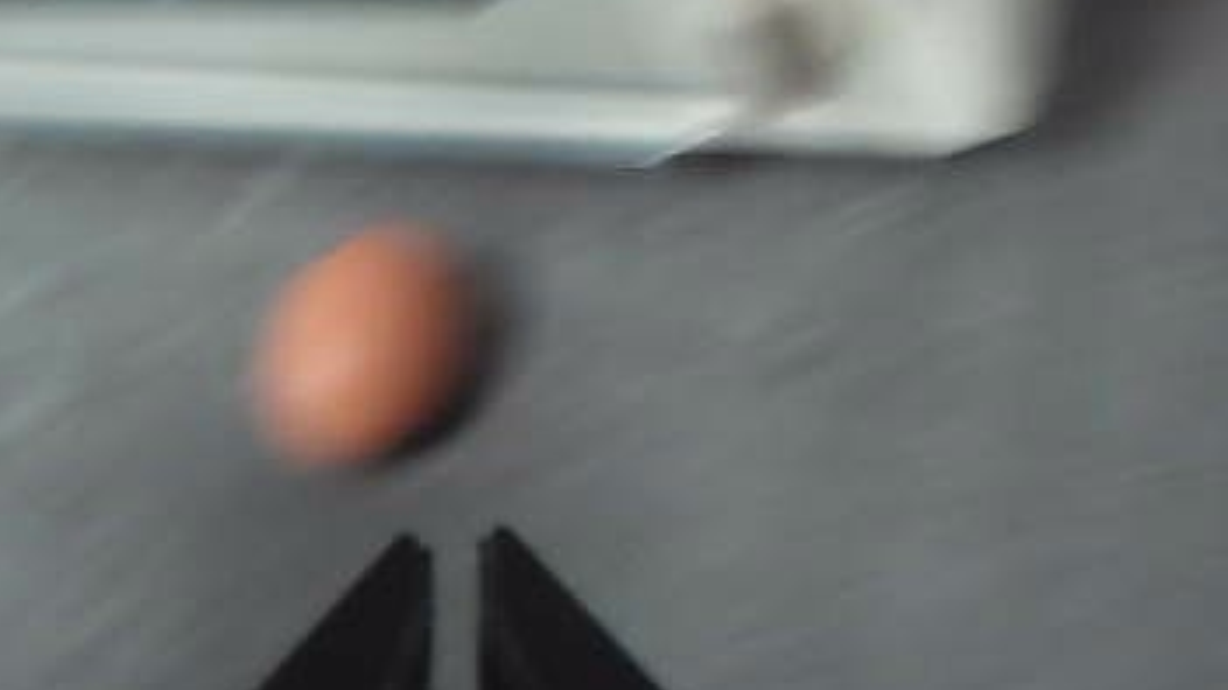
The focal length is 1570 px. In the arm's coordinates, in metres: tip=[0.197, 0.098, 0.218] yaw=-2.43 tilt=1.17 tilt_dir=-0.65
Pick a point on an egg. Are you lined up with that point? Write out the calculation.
Egg: pixel (358, 352)
Going straight down, the gripper lands: below the image
Error right in the image ~ -0.094 m
Error up in the image ~ 0.156 m
Image right, in the arm's axes = (cos(yaw), sin(yaw)) = (cos(-2.43), sin(-2.43)) = (-0.757, -0.653)
Image up, in the arm's axes = (-sin(yaw), cos(yaw)) = (0.653, -0.757)
Move = error right * image right + error up * image up = -0.094 * (-0.757, -0.653) + 0.156 * (0.653, -0.757) = (0.173, -0.057) m
Goal = tip + move = (0.197, 0.098) + (0.173, -0.057) = (0.370, 0.041) m
Length of the move = sqrt(0.173**2 + (-0.057)**2) = 0.182 m
Lined up (within 0.02 m)? 0.182 >= 0.02, so no
